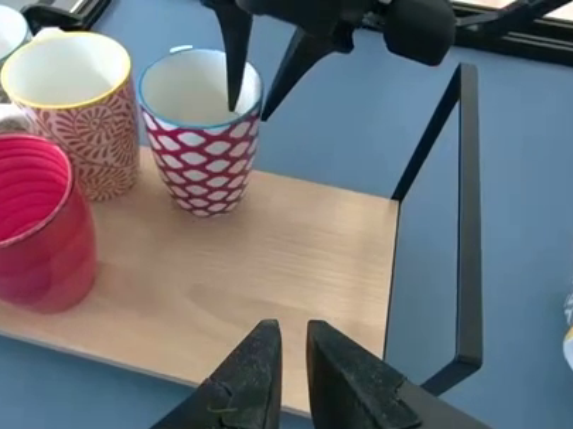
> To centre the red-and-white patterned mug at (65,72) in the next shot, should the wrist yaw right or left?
Left.
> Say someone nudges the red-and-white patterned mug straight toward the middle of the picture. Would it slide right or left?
Right.
